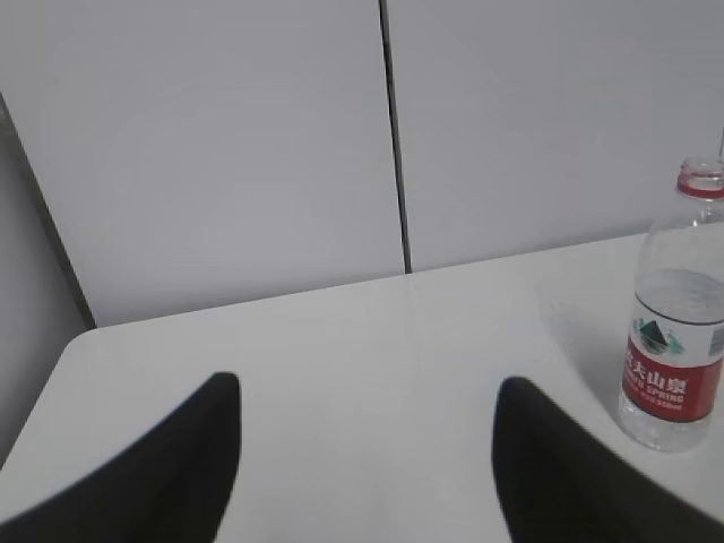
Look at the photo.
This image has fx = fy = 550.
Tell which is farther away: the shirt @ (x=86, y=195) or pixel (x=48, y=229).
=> Not found.
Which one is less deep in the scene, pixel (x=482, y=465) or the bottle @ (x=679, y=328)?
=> bottle @ (x=679, y=328)
